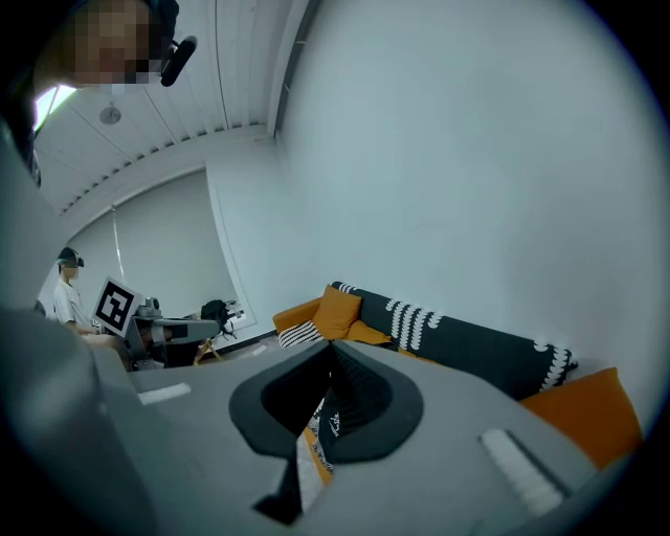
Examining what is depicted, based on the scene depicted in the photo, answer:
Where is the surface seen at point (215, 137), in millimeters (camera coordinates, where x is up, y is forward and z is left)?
(1863, 1606, 1714)

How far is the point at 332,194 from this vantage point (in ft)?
3.74

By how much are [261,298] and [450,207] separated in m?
2.17

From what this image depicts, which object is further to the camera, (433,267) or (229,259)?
(229,259)

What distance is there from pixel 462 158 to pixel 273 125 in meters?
2.47

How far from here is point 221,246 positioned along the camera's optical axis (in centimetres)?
181.4

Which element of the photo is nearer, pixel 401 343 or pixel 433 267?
pixel 433 267

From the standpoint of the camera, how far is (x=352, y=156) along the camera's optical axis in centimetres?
83.9

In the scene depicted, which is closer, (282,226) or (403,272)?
(403,272)

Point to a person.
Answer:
(68, 288)

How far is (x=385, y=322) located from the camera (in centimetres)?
85.2

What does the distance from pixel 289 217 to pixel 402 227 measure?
1.72m

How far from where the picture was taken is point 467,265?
0.47m

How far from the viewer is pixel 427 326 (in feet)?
2.07

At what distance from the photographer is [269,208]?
78.03 inches

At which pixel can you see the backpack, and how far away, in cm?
[216, 312], 187.1 cm

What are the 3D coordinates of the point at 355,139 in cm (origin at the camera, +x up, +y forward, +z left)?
(72.4, 76.9, -12.9)

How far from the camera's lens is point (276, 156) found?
77.57 inches

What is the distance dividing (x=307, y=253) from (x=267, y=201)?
91.3 cm
